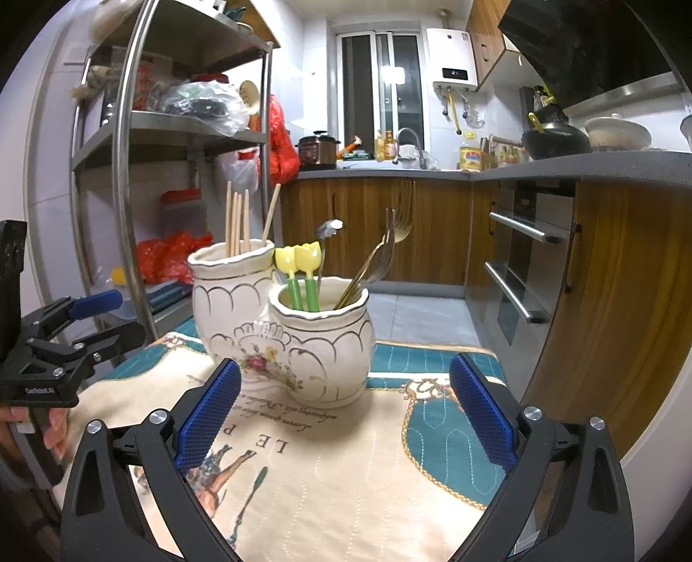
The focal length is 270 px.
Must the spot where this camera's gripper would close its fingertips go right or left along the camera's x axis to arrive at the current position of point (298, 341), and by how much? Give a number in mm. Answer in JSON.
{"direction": "left", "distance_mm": 36}

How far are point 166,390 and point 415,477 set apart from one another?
0.252 m

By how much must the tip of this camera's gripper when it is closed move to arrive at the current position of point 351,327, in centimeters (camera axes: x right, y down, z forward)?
(0.3, -0.5, 6.7)

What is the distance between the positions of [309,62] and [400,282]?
75.44 inches

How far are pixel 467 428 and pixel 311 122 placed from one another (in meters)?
2.167

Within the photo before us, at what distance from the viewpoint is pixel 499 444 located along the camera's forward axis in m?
0.059

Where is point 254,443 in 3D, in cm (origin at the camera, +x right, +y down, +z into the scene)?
(-7.4, 12.7, 17.8)

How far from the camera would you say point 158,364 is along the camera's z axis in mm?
259

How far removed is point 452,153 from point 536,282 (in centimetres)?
155.5

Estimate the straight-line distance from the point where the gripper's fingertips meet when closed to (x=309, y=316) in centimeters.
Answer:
6.2

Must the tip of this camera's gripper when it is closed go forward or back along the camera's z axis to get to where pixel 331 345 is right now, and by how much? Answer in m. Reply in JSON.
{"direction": "forward", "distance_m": 0.061}

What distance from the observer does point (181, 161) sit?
0.806 metres

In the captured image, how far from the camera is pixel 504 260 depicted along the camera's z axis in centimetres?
85.9

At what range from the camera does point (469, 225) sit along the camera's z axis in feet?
4.702

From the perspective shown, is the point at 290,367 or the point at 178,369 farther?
the point at 178,369

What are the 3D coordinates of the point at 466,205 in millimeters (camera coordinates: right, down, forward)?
(696, -470, 1394)

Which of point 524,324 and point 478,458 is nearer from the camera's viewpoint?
point 478,458

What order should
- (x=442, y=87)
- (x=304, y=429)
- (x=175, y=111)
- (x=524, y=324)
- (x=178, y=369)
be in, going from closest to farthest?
(x=304, y=429), (x=178, y=369), (x=175, y=111), (x=524, y=324), (x=442, y=87)

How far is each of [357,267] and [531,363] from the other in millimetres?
1252

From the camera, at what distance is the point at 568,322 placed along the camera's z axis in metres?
0.416

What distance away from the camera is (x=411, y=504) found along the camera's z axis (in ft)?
0.416

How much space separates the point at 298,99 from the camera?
66.77 inches

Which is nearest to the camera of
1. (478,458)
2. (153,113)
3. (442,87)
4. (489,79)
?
(478,458)

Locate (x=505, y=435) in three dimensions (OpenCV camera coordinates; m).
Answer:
(0.045, 0.043, 0.057)

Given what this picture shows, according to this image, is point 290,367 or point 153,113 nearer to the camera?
point 290,367

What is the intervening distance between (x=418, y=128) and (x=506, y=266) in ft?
5.242

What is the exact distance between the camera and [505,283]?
757 mm
